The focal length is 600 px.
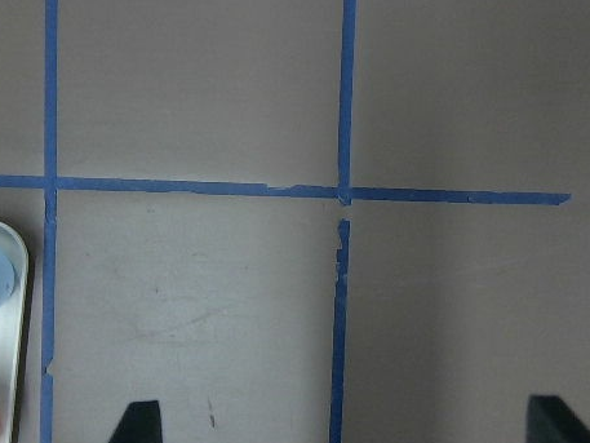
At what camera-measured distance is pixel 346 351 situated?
1.646ft

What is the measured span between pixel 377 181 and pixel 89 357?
27.8 centimetres

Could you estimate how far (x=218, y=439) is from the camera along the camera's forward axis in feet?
1.67

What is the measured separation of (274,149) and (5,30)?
0.24 m

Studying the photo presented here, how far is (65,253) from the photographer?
492mm

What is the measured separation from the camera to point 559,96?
482mm

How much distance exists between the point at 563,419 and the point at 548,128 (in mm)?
400

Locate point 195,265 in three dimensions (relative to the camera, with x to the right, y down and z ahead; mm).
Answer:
(-82, 36, 493)

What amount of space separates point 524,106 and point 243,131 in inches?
9.06

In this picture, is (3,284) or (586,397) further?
(586,397)

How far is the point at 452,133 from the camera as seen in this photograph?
19.06 inches

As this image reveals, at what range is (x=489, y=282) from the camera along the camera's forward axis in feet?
1.63

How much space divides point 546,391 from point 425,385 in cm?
10.2

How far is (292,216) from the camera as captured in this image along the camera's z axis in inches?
19.28

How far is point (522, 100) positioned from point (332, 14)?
169 millimetres

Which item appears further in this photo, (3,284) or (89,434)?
(89,434)

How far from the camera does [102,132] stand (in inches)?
18.98

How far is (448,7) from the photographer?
1.555 ft

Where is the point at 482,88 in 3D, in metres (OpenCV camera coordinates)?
(0.152, -0.108, 0.481)

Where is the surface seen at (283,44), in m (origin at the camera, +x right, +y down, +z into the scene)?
(-0.009, -0.143, 0.476)
